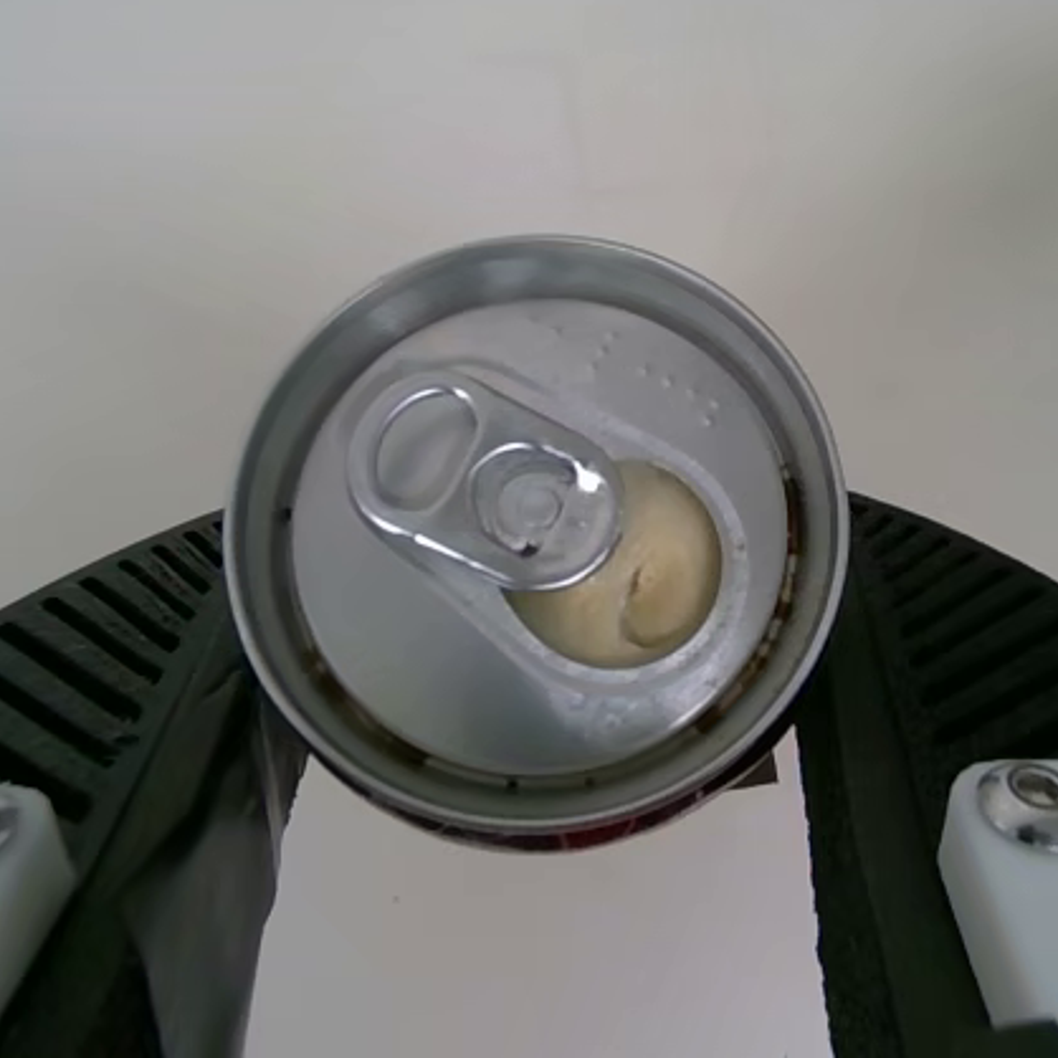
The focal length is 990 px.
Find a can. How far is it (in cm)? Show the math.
Position in the image: (469, 451)
Opposite edges: (398, 815), (673, 264)
Apparent span = sqrt((673 - 398)^2 + (815 - 264)^2) = 616 px
Physical span: about 6.3 cm
Depth = focal length * physical span / apparent span = 990 * 6.3 / 616 = 10.1 cm
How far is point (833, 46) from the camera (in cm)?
34.8
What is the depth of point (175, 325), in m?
0.303
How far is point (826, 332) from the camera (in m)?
0.311
